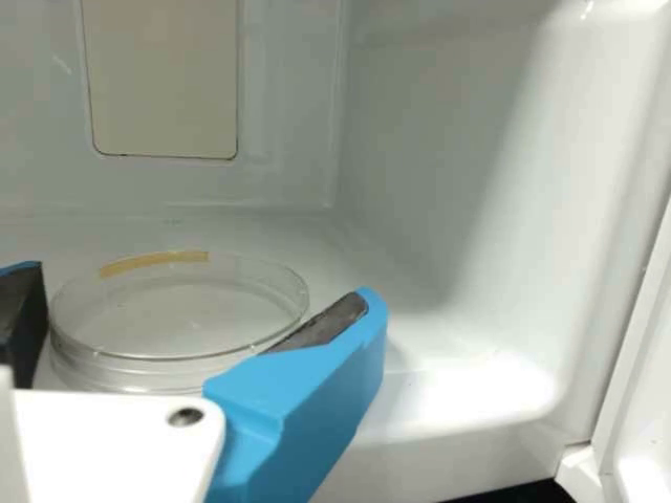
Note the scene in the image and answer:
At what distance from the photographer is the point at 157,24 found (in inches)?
12.71

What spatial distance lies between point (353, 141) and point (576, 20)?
20.7cm

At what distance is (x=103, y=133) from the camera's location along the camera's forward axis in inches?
13.44

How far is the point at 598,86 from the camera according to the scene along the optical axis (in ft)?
0.482

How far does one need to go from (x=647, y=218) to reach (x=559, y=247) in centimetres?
2.8

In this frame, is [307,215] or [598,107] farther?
[307,215]

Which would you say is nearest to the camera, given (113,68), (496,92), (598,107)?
(598,107)

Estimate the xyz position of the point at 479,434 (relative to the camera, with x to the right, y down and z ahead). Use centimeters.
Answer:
(4.7, 6.0, 15.4)

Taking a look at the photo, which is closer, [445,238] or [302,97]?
[445,238]

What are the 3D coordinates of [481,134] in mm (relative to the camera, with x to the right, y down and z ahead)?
(63, -50, 205)

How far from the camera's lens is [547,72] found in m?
0.167

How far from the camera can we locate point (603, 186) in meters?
0.146

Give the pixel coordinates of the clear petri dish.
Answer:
[177,314]

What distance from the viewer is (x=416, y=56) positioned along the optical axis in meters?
0.261

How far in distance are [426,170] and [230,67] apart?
0.175 metres

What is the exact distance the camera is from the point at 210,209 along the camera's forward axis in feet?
1.210

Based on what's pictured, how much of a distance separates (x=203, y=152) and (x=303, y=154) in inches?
2.99

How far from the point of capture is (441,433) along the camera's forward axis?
149mm
